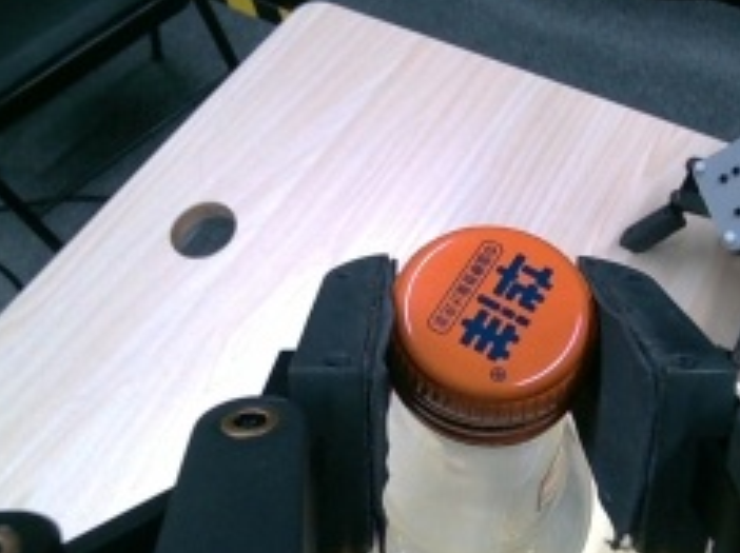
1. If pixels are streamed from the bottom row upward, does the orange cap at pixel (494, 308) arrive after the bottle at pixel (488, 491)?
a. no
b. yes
b. yes
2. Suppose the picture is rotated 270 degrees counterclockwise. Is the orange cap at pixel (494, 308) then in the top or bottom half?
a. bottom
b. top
a. bottom
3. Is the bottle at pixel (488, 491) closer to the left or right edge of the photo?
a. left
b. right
b. right
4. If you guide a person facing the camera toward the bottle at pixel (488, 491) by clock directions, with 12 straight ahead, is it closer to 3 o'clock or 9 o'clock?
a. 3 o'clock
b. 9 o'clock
b. 9 o'clock
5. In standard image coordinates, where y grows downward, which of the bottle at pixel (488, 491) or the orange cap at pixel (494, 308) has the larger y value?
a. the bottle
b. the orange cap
a. the bottle
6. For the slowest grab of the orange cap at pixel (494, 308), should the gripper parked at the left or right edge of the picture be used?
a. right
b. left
b. left
